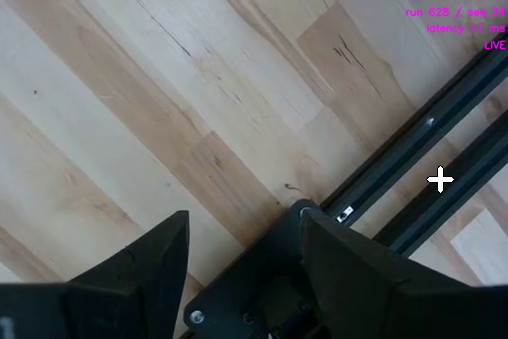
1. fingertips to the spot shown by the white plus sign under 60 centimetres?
Yes
